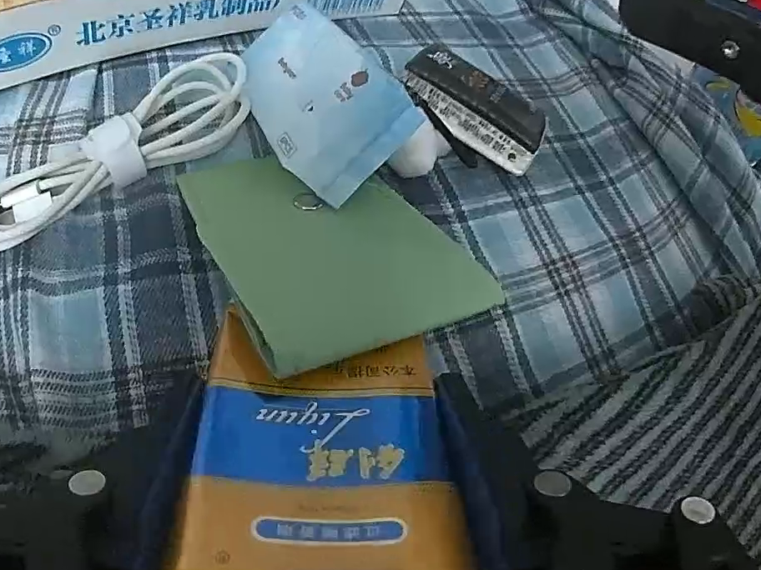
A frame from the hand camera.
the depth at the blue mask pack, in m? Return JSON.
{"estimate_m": 0.154}

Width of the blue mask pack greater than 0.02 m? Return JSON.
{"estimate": true}

